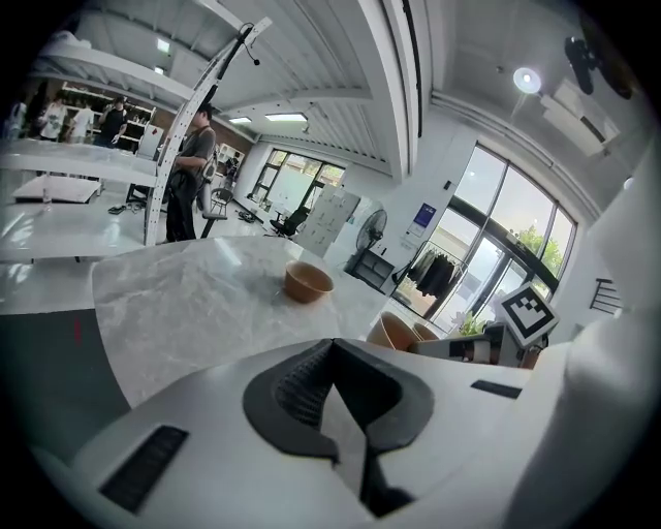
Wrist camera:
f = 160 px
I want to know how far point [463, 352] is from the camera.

Roughly 0.13 m.

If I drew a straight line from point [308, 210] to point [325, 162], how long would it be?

Roughly 1.58 m.

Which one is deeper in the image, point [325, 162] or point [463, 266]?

Point [325, 162].

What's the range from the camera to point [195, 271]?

Roughly 0.23 m.

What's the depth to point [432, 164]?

Roughly 2.73 m.

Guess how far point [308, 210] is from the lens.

Roughly 4.18 m.

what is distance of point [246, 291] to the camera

Roughly 0.26 m.

